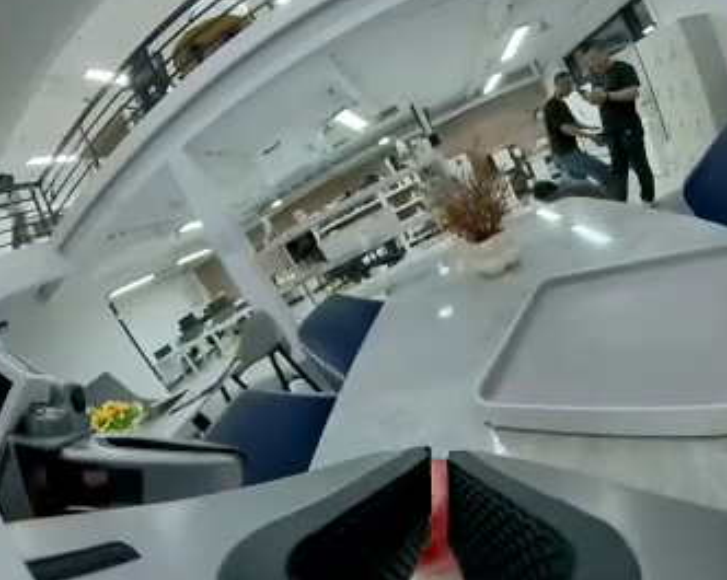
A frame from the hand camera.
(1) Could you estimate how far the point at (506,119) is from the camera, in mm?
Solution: 4990
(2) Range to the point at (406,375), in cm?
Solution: 48.9
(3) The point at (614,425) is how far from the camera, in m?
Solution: 0.192
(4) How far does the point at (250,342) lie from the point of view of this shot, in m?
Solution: 1.928
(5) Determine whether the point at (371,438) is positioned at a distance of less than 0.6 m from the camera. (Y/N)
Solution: Y
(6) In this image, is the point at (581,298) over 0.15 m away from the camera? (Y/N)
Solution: Y
